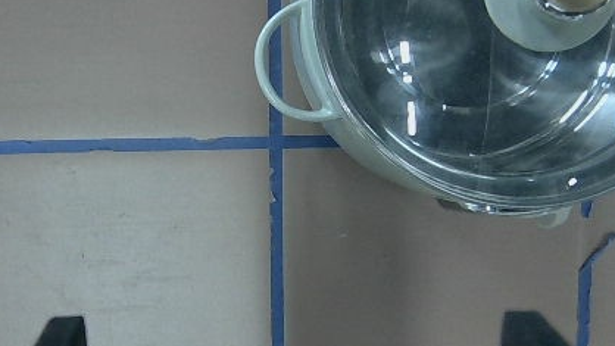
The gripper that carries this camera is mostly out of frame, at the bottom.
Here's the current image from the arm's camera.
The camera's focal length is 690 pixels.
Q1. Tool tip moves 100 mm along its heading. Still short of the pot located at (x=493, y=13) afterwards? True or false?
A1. True

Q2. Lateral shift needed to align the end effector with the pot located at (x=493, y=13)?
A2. Roughly 112 mm right for the pot located at (x=493, y=13).

